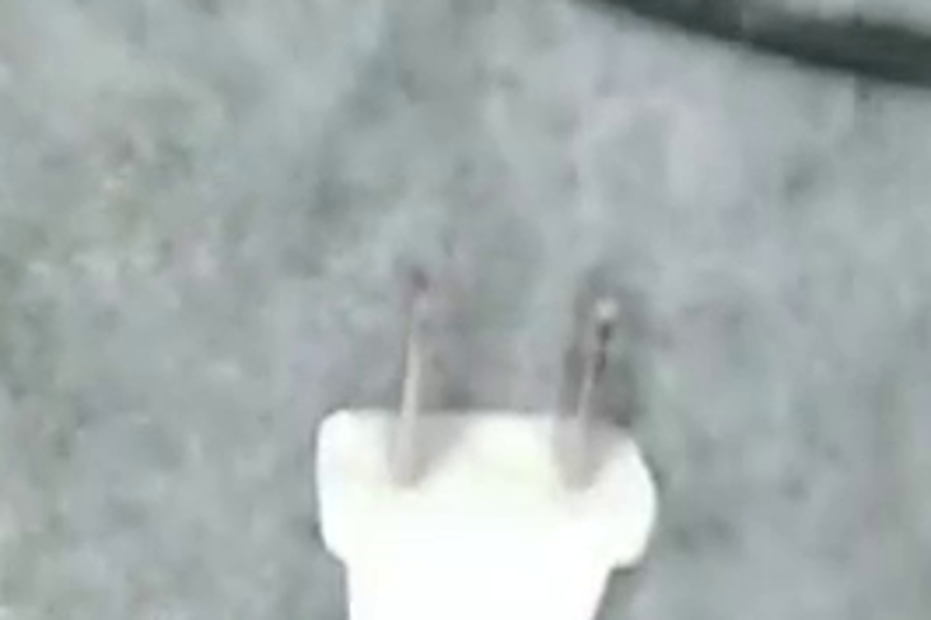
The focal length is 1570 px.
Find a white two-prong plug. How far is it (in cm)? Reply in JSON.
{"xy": [477, 523], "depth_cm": 12.8}
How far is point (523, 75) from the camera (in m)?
0.114
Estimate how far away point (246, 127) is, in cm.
11.7
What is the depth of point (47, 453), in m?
0.130
